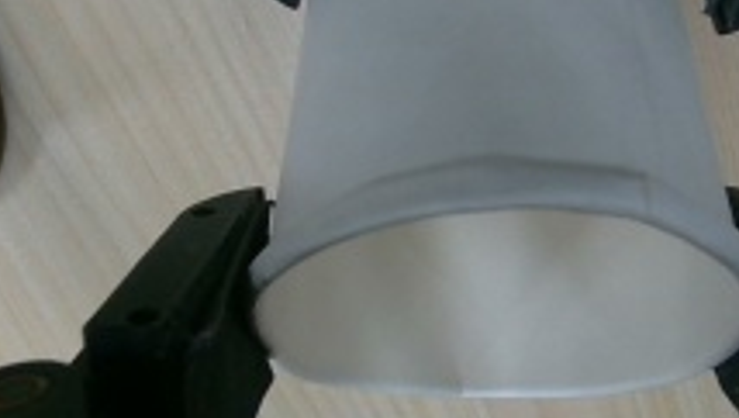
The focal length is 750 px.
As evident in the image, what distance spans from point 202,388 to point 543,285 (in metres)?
0.040

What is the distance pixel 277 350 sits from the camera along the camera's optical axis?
0.083m

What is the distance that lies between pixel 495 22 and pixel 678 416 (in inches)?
7.72

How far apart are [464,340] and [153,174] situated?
0.165 m

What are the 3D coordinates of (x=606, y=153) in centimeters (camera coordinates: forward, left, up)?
(5.5, -1.8, 0.4)

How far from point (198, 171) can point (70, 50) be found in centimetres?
4.9

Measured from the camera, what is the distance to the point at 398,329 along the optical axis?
0.283 ft

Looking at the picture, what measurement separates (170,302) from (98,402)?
0.011 meters

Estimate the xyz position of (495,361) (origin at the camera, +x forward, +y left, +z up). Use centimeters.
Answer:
(8.6, -1.5, -1.7)

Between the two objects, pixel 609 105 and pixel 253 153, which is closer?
pixel 609 105

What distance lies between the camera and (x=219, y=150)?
0.221 m

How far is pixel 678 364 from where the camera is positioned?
7.7 cm

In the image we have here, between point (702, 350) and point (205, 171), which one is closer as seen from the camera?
point (702, 350)

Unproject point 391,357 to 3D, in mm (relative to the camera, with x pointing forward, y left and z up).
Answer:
(85, -3, -17)

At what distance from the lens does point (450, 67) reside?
2.38 inches

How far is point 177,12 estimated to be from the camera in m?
0.204

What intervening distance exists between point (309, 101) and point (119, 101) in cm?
16.6

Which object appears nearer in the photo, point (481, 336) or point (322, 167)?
point (322, 167)

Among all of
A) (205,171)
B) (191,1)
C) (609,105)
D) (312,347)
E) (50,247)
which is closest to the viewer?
(609,105)

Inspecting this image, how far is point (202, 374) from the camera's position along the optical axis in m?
0.070

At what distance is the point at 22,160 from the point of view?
241 mm

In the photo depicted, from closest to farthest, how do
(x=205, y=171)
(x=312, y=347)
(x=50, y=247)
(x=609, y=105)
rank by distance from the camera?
(x=609, y=105), (x=312, y=347), (x=205, y=171), (x=50, y=247)

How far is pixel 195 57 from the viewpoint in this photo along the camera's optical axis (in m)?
0.209
